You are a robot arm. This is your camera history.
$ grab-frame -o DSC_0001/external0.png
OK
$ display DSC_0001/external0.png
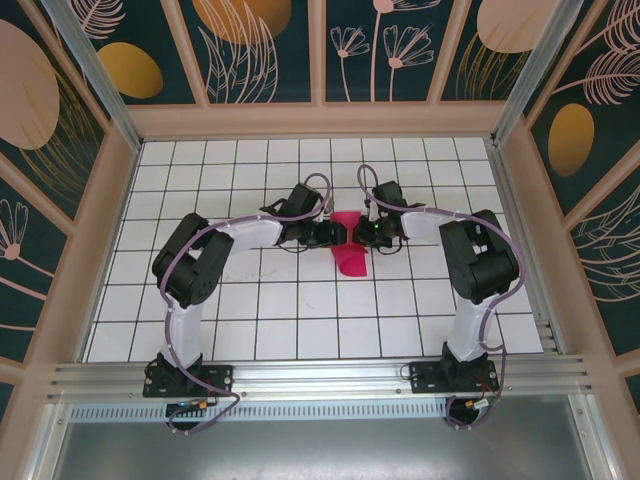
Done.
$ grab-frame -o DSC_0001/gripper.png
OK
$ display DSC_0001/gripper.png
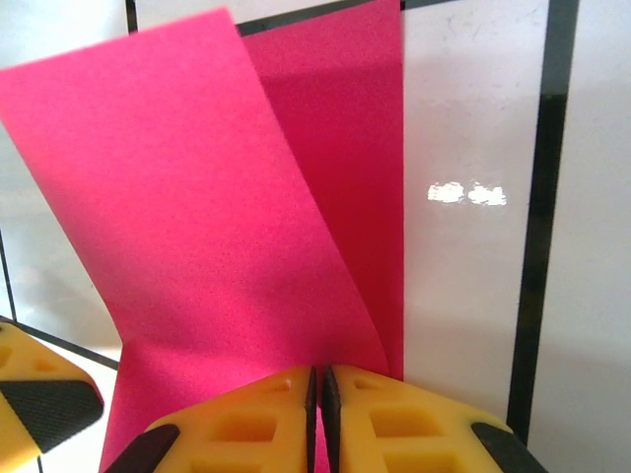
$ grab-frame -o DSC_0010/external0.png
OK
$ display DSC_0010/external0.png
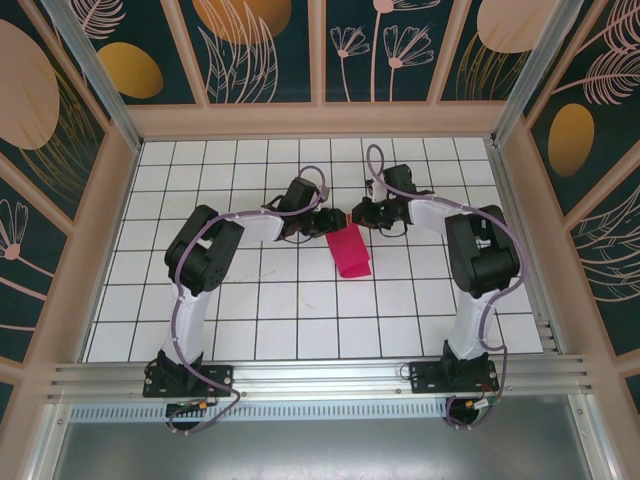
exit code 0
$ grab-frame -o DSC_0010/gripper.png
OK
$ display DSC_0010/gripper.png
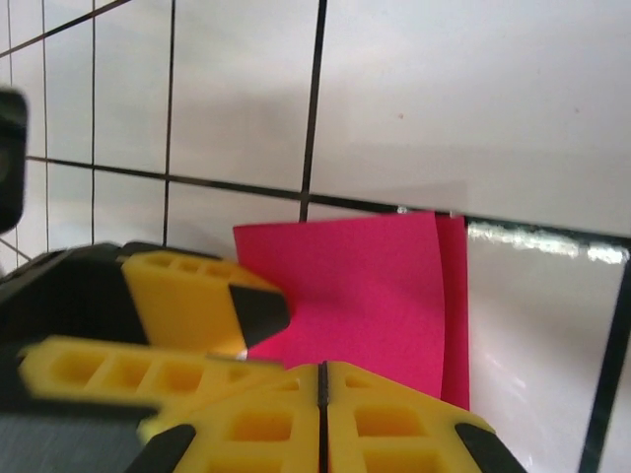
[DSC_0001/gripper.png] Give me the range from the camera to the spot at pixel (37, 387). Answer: 104 mm.
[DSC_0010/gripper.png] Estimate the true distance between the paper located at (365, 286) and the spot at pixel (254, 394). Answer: 65 mm.
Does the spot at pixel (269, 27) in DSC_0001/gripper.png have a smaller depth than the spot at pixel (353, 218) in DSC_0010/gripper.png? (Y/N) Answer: Y.
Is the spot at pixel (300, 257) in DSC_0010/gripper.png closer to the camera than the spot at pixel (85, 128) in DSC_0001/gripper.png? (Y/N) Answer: N.
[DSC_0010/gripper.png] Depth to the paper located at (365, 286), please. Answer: 131 mm.
